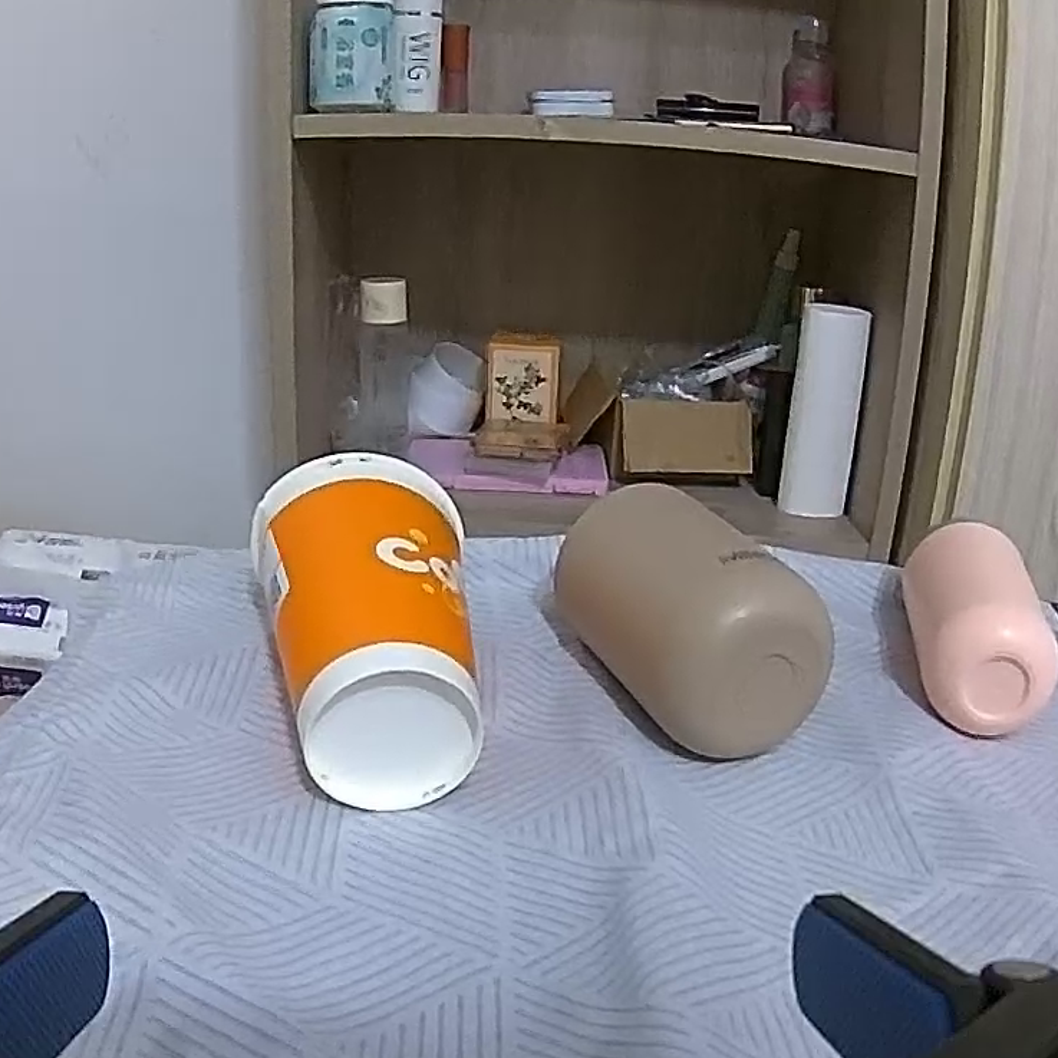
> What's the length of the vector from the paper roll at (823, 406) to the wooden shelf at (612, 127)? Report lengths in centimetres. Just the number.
29.0
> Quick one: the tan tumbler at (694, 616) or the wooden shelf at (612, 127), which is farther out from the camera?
wooden shelf
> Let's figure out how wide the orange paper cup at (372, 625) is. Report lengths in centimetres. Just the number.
6.8
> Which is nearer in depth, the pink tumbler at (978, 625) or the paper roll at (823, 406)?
pink tumbler
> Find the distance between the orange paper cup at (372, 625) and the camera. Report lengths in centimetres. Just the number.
34.5
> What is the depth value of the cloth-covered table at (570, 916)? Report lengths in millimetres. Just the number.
310
